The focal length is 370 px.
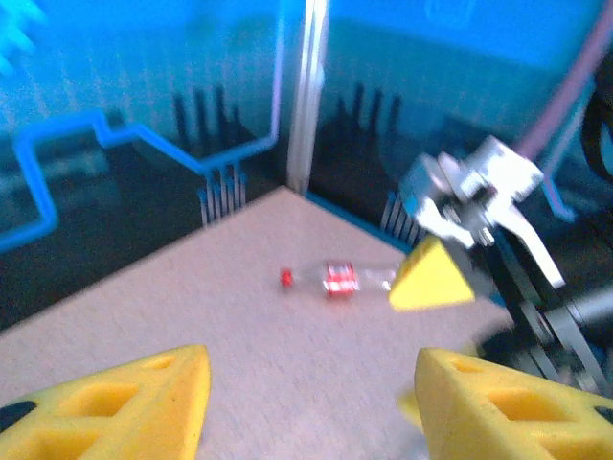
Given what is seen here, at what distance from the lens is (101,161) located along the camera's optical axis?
0.561 metres

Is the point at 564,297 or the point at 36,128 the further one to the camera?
the point at 36,128

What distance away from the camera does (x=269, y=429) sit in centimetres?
49.1

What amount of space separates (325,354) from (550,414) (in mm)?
554

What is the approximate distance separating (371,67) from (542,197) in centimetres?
39.1

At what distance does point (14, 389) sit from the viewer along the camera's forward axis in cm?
49.7

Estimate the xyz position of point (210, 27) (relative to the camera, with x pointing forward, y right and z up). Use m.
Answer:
(0.597, -0.155, 0.326)

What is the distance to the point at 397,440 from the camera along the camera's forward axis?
1.631 ft

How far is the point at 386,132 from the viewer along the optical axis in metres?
0.763

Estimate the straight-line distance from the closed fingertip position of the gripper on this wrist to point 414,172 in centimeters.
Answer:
14.1

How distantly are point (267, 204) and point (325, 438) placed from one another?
21.50 inches

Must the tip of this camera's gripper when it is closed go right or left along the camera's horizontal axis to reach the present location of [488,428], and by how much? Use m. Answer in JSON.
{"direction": "right", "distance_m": 0.027}

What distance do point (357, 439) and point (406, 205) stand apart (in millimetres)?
419

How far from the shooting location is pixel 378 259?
2.585 feet

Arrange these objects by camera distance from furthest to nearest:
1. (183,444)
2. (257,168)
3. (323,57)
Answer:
1. (257,168)
2. (323,57)
3. (183,444)

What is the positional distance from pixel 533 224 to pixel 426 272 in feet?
1.632

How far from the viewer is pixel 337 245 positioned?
0.809 metres

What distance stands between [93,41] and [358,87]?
18.75 inches

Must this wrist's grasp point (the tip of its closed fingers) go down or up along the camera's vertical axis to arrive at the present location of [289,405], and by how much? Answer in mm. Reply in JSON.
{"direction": "down", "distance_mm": 213}

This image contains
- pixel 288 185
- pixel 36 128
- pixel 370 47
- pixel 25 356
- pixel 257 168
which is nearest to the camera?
pixel 36 128

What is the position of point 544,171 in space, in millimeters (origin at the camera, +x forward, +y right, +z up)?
(605, 390, 96)

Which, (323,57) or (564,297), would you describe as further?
(323,57)

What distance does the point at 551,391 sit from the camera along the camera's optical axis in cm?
6.7

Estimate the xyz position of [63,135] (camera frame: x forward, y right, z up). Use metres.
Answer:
(0.505, -0.332, 0.128)

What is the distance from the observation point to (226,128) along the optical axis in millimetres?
726

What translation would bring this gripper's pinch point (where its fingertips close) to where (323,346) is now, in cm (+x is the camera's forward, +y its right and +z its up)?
(51.1, 2.6, -15.5)

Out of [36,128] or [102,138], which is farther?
[102,138]
